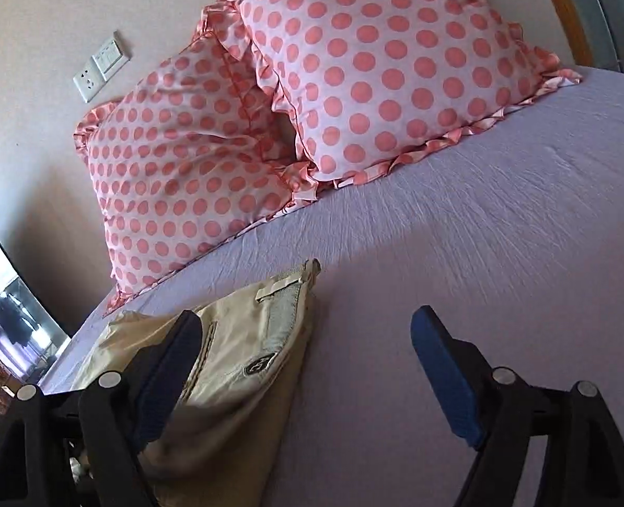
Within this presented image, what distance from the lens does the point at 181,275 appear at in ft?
1.69

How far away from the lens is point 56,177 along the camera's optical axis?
2.260ft

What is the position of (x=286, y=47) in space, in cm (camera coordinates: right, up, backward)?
(-3.6, 29.6, -39.8)

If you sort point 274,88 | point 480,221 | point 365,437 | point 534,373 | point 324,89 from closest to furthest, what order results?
point 534,373
point 365,437
point 480,221
point 324,89
point 274,88

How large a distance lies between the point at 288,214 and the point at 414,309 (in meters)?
0.31

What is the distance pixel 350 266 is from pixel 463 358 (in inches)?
7.75

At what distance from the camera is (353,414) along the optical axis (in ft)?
0.53

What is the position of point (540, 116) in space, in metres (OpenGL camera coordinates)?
(0.281, 0.159, -0.294)

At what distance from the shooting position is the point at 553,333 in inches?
4.99

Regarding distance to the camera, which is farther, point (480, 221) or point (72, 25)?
point (72, 25)

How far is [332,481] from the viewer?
0.13m

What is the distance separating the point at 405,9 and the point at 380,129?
176 mm

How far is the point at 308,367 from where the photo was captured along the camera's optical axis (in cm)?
20.9

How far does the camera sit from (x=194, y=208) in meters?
0.51

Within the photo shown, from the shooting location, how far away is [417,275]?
224 mm

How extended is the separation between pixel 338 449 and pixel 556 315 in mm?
134

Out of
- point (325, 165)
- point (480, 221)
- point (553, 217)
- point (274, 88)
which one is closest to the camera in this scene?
point (553, 217)

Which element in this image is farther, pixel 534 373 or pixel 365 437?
pixel 365 437

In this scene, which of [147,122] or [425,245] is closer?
[425,245]

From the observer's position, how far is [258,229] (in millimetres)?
485

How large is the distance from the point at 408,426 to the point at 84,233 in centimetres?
97.7

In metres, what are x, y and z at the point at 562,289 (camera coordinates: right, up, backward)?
(0.141, -0.024, -0.141)

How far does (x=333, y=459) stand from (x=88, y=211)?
0.90 metres
